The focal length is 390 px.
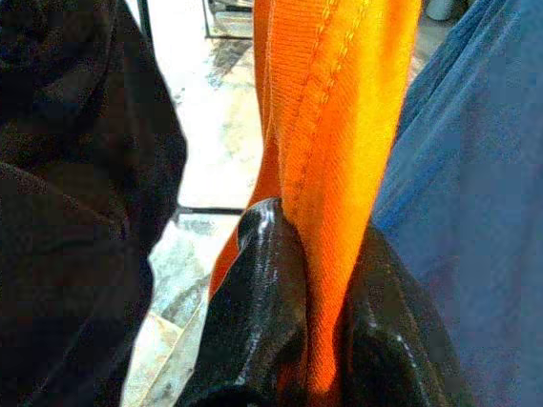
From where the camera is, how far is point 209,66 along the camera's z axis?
1220 mm

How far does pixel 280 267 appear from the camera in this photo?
0.210 feet

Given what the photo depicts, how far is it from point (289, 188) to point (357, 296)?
2.4 cm

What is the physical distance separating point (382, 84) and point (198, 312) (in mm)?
836

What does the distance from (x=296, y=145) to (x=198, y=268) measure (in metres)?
0.853

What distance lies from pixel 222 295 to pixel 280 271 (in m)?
0.010

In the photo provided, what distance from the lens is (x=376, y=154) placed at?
0.065 m

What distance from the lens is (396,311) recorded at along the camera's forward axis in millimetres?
60

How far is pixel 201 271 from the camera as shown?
888 mm

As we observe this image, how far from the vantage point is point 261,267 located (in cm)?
6.4

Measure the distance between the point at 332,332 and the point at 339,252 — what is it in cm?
1.4

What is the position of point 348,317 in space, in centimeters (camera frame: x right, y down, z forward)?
(1.2, 1.8, 6.1)

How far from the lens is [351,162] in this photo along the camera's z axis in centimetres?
6.4

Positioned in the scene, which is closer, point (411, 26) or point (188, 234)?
point (411, 26)

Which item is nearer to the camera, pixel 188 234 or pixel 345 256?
pixel 345 256

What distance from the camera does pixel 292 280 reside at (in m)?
0.063

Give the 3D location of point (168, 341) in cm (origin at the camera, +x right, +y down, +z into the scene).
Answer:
(-21.4, 28.8, 80.6)

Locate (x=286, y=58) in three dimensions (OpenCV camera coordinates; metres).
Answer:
(0.003, -0.026, 0.071)

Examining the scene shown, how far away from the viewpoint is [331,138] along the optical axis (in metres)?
0.066
